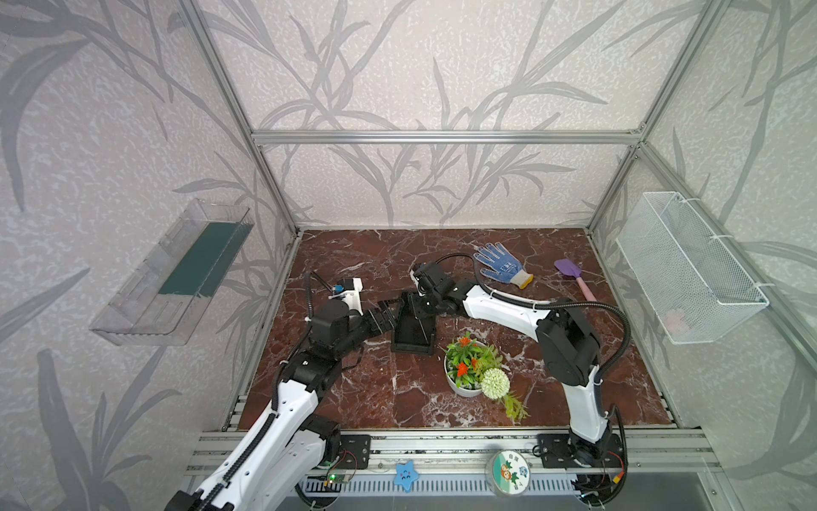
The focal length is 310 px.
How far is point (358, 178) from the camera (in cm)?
110.5
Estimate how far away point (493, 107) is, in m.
0.923
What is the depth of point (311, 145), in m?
1.001
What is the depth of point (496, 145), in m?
1.016
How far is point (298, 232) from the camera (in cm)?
125.7
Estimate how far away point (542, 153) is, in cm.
104.3
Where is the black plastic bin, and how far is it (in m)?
(413, 333), 0.967 m
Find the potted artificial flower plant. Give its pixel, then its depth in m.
(472, 370), 0.724 m
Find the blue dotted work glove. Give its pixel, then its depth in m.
(506, 268), 1.108 m
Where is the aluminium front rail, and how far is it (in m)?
(391, 444), 0.773 m
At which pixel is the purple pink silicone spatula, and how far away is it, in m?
(566, 265), 1.112 m
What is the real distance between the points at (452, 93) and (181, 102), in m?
0.666
